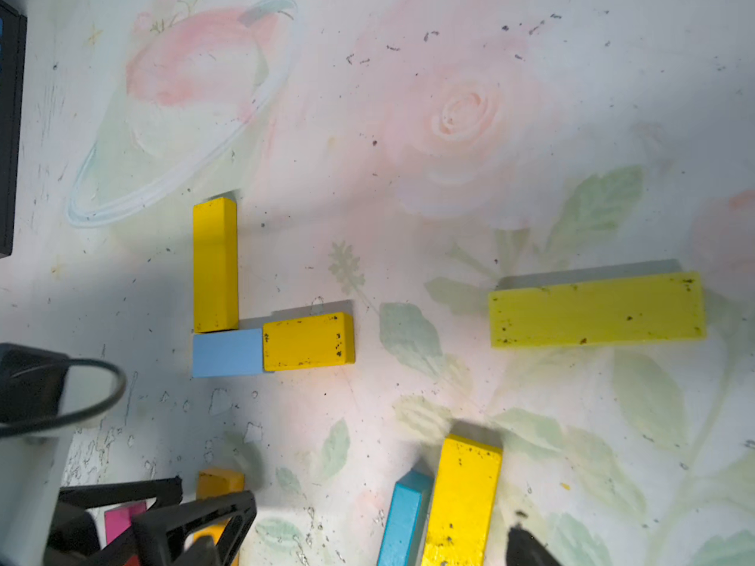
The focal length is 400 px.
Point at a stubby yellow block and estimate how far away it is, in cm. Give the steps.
Position in the image: (464, 486)
Opposite edges: (426, 533), (486, 543)
Size in pixels = sqrt((486 - 426)**2 + (543 - 533)**2) = 61 px
Physical size ~ 2.9 cm
Depth = focal length * physical size / size in pixels = 400 * 2.9 / 61 = 19.0 cm
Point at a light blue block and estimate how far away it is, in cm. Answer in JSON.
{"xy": [225, 352], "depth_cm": 27.7}
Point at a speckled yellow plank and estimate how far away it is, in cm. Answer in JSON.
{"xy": [308, 342], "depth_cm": 25.2}
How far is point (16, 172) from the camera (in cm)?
43.7
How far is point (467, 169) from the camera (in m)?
0.237
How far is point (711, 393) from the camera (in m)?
0.183
